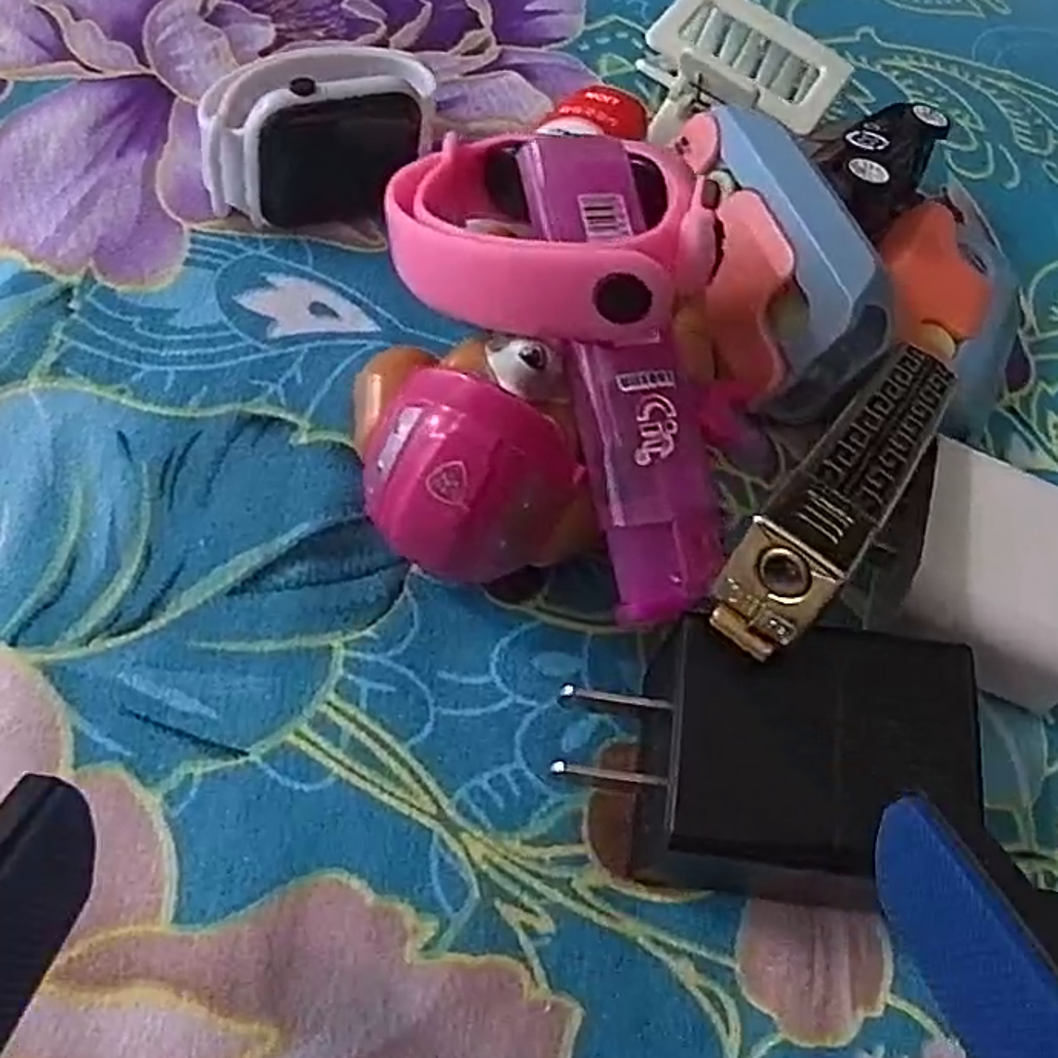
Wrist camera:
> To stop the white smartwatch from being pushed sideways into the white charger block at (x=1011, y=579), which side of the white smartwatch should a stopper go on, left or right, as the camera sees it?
right
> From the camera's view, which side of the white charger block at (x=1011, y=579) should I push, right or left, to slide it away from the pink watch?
left
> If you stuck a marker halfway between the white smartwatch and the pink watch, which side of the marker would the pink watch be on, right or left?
right
